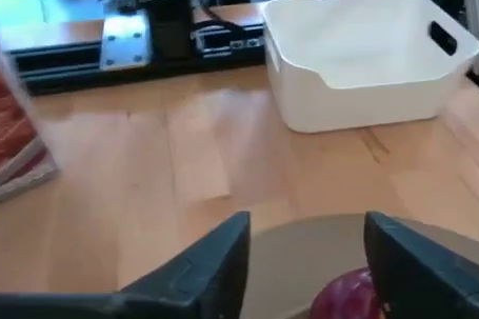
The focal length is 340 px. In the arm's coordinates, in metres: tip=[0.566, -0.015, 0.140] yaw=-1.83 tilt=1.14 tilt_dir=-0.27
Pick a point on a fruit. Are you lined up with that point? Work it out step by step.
Fruit: at (350, 308)
Spot straight below the gripper: below the picture
Gap right in the picture ≈ 0.024 m
Gap up in the picture ≈ -0.002 m
Picture right, in the arm's axes = (cos(yaw), sin(yaw)) = (cos(-1.83), sin(-1.83)) = (-0.256, -0.967)
Picture up, in the arm's axes = (-sin(yaw), cos(yaw)) = (0.967, -0.256)
Move = gap right * picture right + gap up * picture up = 0.024 * (-0.256, -0.967) + (-0.002) * (0.967, -0.256) = (-0.008, -0.023) m
New position = tip + move = (0.566, -0.015) + (-0.008, -0.023) = (0.558, -0.038) m
Length of the move = sqrt((-0.008)^2 + (-0.023)^2) = 0.024 m
Lined up (within 0.02 m)? 0.024 >= 0.02, so no
